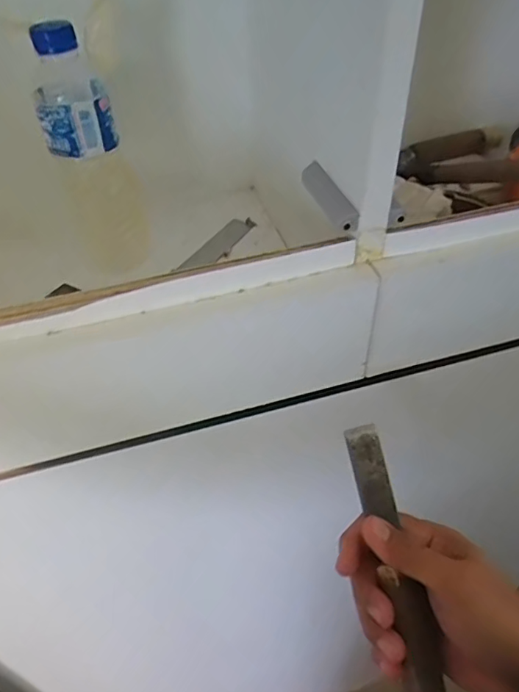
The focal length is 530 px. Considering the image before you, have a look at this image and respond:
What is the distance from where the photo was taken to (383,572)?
35.3 cm

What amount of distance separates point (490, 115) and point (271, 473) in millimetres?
581

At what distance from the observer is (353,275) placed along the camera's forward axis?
376 millimetres

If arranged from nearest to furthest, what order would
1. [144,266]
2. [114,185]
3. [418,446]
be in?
1. [114,185]
2. [144,266]
3. [418,446]

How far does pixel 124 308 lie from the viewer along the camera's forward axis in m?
0.340

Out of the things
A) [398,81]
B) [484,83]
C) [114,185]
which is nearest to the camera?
[398,81]

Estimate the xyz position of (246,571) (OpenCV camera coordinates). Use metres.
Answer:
(-0.019, 0.341, 0.796)

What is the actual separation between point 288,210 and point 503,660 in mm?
437

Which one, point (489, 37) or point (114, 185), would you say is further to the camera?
point (489, 37)

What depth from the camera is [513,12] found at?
0.469m

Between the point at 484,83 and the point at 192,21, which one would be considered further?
the point at 484,83

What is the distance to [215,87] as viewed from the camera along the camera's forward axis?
0.566 meters

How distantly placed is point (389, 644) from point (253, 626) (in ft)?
1.968

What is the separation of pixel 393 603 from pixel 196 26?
1.793 ft

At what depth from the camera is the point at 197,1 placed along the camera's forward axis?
51.1cm

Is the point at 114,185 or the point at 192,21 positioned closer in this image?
the point at 114,185

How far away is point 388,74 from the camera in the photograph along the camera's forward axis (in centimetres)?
31.3

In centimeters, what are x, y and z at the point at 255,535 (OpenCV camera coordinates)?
(-0.6, 27.1, 75.1)

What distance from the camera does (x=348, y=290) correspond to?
1.266 feet

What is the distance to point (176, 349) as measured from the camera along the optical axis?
36.6 centimetres

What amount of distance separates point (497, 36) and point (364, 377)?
39.1 cm

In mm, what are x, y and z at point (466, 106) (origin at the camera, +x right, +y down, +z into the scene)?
(297, -345, 757)

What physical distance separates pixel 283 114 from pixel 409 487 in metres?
0.745
